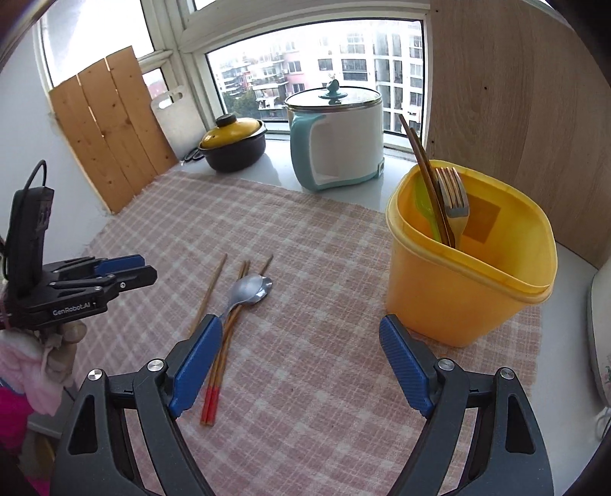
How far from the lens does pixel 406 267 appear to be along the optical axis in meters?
0.156

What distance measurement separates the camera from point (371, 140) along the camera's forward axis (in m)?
0.335

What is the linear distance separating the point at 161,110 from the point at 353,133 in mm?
578

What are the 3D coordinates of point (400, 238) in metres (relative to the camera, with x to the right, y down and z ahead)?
(0.062, -0.010, 0.137)

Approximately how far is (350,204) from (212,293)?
9.63 inches

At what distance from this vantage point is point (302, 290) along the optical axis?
279 millimetres

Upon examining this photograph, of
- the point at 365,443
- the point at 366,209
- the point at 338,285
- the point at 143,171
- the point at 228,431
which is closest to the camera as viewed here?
the point at 365,443

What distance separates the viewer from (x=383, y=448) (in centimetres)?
15.2

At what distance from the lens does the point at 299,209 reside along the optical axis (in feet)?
1.222

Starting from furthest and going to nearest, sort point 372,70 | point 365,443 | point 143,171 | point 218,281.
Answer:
1. point 143,171
2. point 372,70
3. point 218,281
4. point 365,443

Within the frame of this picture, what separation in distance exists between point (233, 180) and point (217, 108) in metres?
0.395

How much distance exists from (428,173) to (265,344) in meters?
0.233

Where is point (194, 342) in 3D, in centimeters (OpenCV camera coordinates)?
(-4.5, 3.7, 8.7)

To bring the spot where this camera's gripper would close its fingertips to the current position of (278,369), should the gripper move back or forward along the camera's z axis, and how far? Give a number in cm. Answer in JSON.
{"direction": "forward", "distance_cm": 9.3}

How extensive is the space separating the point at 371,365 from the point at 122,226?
605mm

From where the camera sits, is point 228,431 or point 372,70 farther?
point 372,70

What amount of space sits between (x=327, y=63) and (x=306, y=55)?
0.056 meters

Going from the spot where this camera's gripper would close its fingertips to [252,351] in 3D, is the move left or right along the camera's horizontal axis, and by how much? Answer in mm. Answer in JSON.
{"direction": "left", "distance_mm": 54}

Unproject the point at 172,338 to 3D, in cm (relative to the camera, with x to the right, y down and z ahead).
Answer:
(-16.9, 11.1, 26.0)

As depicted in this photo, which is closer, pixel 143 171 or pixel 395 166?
pixel 395 166

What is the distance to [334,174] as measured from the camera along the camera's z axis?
0.369 metres

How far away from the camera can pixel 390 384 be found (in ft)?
0.631

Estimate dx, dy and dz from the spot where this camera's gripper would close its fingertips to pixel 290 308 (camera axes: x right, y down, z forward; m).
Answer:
(-0.013, 0.026, 0.137)

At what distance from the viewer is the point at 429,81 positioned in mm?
270

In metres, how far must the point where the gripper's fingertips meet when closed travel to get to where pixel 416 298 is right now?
0.102

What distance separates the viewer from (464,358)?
0.614 ft

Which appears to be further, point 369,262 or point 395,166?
point 395,166
